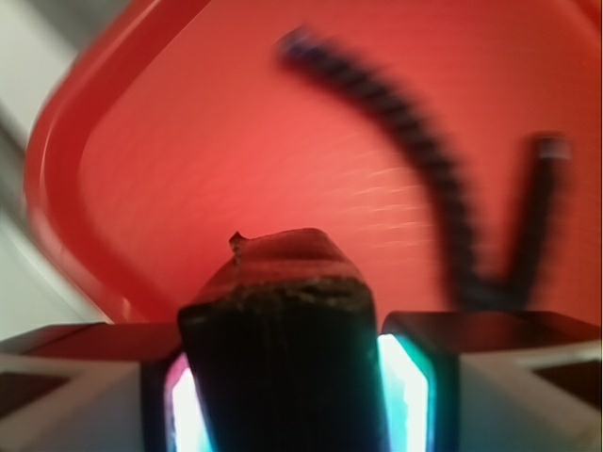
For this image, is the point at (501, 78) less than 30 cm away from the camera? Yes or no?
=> Yes.
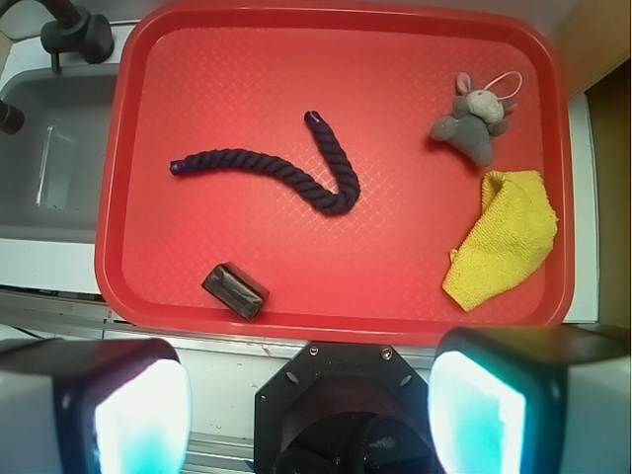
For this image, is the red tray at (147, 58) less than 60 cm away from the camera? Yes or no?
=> Yes.
